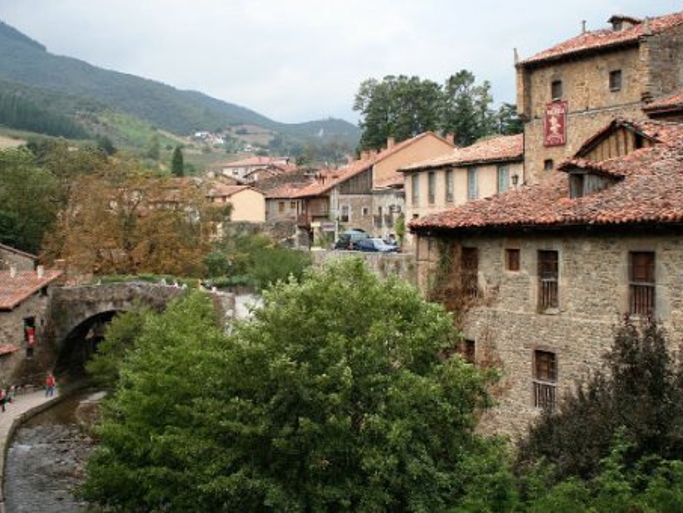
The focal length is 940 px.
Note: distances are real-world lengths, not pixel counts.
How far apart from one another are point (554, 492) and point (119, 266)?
155ft

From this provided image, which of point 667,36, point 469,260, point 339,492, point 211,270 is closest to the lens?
point 339,492

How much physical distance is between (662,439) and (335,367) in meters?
6.24

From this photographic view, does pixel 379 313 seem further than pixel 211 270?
No

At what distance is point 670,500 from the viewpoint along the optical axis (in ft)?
51.3

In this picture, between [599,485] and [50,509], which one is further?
[50,509]

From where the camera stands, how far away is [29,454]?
4016 cm

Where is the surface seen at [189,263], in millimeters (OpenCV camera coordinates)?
(-9655, 431, 59036)

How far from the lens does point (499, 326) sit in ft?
74.7

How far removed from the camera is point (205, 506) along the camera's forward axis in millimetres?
18353

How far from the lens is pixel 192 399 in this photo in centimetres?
2050

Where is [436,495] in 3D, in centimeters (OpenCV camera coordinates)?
(173, 436, 1717)

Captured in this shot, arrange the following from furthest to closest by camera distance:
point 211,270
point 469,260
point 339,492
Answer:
point 211,270 > point 469,260 > point 339,492

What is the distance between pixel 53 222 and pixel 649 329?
58785mm

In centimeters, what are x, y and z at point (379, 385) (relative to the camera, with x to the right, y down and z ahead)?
(70, 239, 1742)

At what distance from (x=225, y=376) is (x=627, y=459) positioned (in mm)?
7767

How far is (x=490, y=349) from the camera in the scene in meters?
23.0

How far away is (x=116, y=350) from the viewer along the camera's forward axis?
46.5 meters

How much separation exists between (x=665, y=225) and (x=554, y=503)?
6128mm

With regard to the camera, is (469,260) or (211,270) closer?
(469,260)

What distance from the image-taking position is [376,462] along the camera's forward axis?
54.0 feet

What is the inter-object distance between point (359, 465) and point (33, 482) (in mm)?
23234

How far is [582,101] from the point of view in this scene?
35149 millimetres
